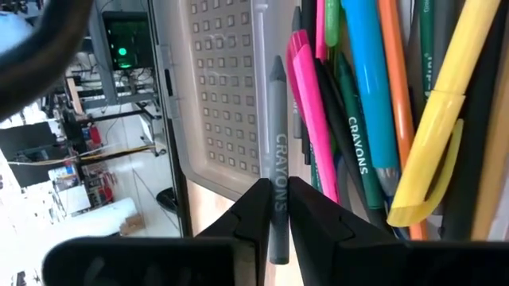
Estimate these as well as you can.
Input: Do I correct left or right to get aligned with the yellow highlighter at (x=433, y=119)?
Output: right
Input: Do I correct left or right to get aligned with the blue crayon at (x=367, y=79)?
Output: right
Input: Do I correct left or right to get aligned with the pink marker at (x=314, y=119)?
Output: right
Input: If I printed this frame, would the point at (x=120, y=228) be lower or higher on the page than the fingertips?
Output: lower
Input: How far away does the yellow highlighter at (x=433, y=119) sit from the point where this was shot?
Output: approximately 10.0 cm
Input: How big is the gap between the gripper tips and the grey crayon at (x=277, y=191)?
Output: approximately 1.0 cm
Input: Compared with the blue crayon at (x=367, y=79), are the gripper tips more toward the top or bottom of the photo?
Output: bottom
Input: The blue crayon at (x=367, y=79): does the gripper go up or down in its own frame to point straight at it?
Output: up
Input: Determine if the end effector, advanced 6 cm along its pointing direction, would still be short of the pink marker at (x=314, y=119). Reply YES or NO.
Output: NO
